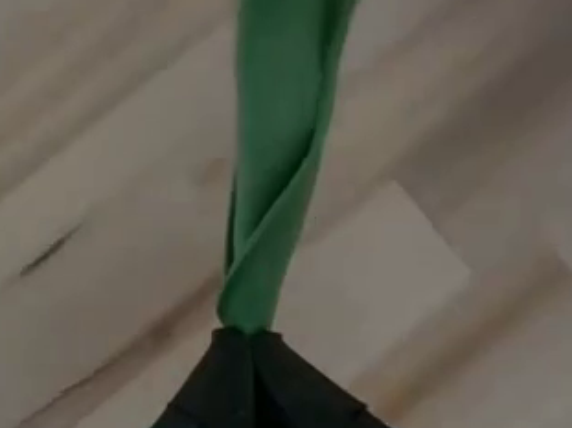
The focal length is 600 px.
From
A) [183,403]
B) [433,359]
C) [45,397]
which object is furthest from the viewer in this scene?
[433,359]

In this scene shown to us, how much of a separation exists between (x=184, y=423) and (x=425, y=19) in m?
0.168

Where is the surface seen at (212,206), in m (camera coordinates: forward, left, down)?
(0.185, 0.023, -0.002)

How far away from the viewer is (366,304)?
192mm

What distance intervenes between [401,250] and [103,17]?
118 millimetres

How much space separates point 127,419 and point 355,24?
0.143m

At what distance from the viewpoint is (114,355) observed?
6.96 inches

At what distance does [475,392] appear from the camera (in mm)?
196

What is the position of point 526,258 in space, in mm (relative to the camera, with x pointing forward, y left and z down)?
(202, -76, 15)

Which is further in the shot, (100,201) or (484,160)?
(484,160)

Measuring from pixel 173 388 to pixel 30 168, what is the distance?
0.082 meters

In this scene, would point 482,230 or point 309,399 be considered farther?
point 482,230

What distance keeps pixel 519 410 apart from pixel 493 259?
0.049 m

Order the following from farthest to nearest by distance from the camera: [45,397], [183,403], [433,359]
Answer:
[433,359], [45,397], [183,403]

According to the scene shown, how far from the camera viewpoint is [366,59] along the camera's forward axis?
0.645 ft

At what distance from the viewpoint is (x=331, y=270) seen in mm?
190

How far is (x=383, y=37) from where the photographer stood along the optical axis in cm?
19.8

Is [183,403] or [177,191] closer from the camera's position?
[183,403]

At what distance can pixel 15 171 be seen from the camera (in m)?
0.175

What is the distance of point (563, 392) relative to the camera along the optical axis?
20.1 centimetres

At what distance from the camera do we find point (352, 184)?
0.193m

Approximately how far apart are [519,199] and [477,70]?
0.043 meters

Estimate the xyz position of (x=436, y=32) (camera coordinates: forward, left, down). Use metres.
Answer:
(0.201, -0.047, -0.057)
